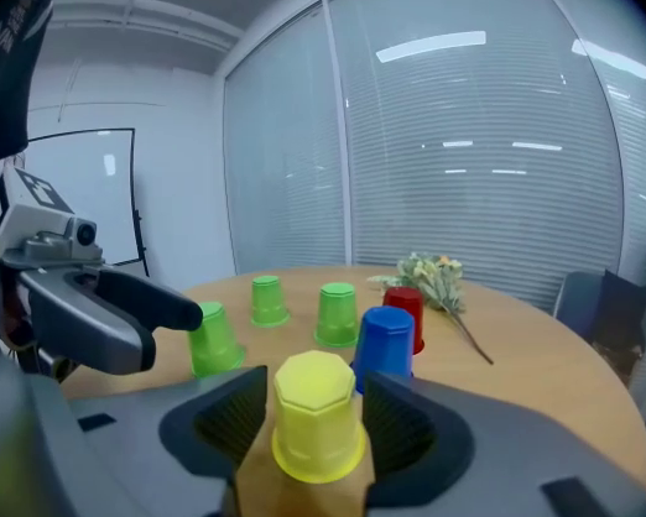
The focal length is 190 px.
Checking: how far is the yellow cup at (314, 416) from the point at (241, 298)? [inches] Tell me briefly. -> Roughly 16.1in.
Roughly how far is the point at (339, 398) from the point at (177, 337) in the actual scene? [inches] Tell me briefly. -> Somewhere around 12.3in.
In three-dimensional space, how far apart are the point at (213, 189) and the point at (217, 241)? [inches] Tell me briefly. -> Approximately 16.9in.
